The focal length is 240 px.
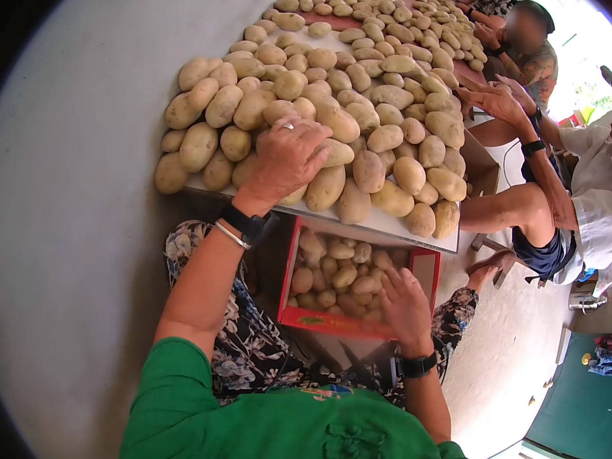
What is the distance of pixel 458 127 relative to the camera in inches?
14.16

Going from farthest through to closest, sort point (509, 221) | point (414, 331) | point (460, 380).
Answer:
1. point (460, 380)
2. point (509, 221)
3. point (414, 331)

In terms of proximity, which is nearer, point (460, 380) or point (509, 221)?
point (509, 221)

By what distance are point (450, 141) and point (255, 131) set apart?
1.172ft

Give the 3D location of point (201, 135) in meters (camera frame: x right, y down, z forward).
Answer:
(-0.164, -0.148, 0.321)

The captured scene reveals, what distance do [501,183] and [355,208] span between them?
707 millimetres

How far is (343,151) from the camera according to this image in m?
0.327

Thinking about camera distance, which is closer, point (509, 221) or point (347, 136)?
point (347, 136)

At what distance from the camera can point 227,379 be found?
30.3 centimetres

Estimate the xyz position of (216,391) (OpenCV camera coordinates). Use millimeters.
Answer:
(-161, 271, 313)

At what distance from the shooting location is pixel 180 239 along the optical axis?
294 millimetres

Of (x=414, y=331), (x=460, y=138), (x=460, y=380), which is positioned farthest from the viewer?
(x=460, y=380)

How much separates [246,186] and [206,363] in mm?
222

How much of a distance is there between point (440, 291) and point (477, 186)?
0.452m

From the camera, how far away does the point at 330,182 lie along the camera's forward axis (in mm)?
354

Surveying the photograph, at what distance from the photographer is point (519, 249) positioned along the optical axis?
471mm

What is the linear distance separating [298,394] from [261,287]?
1.632ft

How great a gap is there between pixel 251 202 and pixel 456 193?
340 mm

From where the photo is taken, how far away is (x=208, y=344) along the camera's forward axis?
0.851 feet

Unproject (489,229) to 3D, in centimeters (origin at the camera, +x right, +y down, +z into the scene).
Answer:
(47.5, -0.8, 47.7)

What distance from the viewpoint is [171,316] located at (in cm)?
23.7

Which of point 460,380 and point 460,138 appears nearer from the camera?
point 460,138

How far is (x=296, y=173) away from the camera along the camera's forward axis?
0.911 feet
